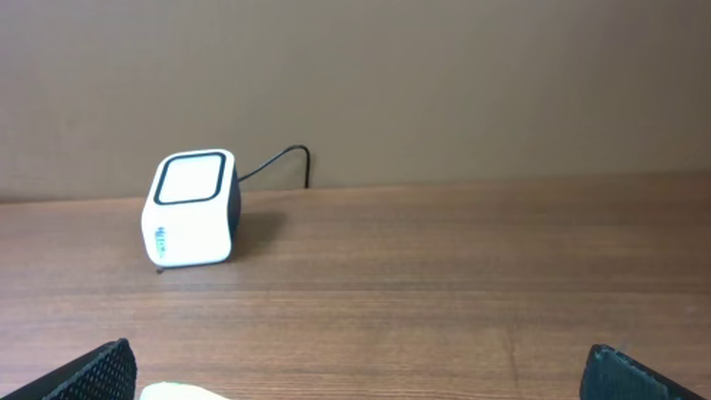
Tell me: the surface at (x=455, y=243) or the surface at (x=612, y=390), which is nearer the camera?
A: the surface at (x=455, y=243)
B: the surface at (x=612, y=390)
B
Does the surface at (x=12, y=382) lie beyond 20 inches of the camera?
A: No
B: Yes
A
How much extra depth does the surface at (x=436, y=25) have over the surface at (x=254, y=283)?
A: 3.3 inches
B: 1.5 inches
A
